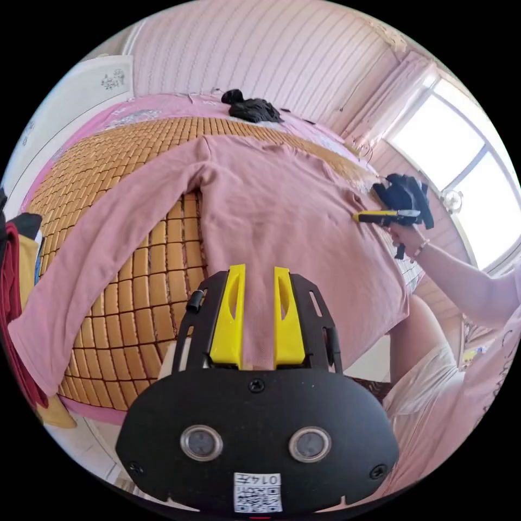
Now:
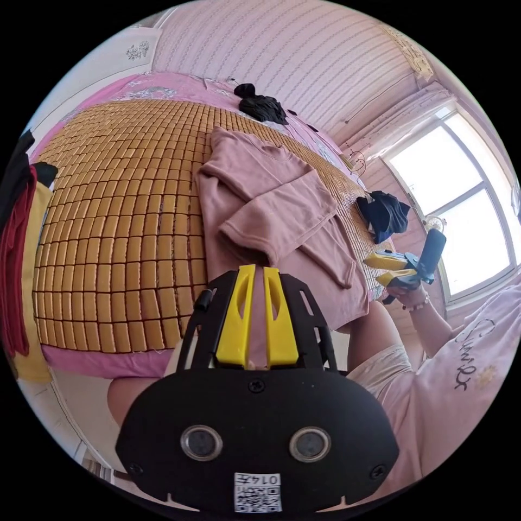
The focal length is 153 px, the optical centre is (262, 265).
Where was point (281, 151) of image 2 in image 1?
[284, 149]
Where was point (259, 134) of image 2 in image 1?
[255, 136]
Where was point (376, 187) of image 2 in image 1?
[388, 170]
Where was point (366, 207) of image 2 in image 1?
[384, 192]
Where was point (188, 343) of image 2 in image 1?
on the gripper
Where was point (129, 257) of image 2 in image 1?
[125, 300]
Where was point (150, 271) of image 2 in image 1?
[149, 315]
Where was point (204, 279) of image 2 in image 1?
hidden
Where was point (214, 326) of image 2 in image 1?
on the gripper
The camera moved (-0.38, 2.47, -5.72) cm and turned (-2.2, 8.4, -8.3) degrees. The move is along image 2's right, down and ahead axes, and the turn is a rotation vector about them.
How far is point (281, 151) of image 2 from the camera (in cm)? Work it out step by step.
Same point in image 1: (284, 149)
Lens distortion: too large to triangulate
Estimated depth ~ 47.4 cm
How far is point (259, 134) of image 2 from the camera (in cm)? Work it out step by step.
Same point in image 1: (255, 136)
Lens distortion: too large to triangulate
Estimated depth ~ 53.0 cm
